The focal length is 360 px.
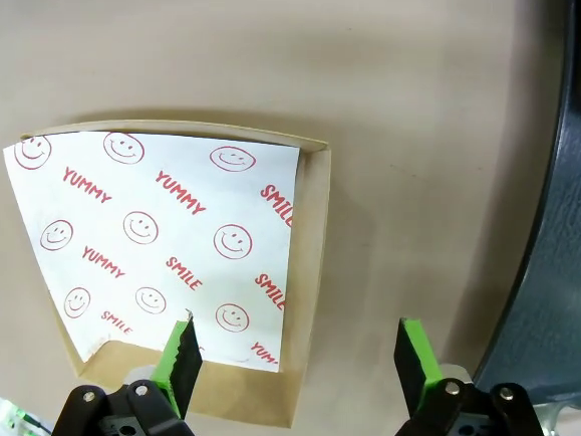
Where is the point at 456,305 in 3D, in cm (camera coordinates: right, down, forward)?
(8.3, 4.3, 16.6)

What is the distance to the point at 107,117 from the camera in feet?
0.49

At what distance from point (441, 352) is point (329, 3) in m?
0.18

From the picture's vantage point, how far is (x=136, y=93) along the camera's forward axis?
0.14 m

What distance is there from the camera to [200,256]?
170mm

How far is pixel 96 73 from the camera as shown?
0.14 metres

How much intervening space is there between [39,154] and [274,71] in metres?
0.10

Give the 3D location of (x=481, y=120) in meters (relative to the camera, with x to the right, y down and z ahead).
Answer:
(0.079, -0.041, 0.133)

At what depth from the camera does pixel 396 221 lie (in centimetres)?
15.4

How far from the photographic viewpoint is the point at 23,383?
0.24 metres

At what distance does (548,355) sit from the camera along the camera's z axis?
16.5 centimetres

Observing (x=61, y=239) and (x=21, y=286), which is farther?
(x=21, y=286)

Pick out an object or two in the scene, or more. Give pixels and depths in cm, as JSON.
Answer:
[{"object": "empty paper-lined box", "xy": [309, 240], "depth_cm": 15.9}]

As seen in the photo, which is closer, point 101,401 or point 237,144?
point 101,401

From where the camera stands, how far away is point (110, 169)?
13.8 cm

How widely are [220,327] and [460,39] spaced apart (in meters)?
0.18

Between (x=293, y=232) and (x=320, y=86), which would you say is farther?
(x=293, y=232)

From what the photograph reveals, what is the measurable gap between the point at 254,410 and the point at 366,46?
0.18 meters
